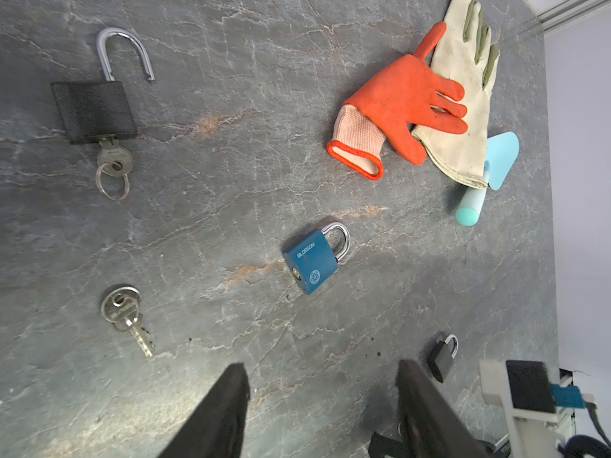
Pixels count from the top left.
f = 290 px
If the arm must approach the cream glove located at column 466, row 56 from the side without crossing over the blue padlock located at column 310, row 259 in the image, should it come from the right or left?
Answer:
right
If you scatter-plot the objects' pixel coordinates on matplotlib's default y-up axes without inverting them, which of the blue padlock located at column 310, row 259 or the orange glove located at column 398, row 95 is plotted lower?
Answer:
the orange glove
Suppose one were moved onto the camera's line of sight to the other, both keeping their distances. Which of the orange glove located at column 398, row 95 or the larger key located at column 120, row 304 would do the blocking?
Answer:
the larger key
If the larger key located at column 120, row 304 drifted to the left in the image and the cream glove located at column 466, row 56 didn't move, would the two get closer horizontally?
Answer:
no
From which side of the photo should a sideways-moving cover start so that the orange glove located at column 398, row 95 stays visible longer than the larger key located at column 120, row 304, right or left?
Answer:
left
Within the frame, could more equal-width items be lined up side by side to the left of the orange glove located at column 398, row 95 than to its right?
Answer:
yes
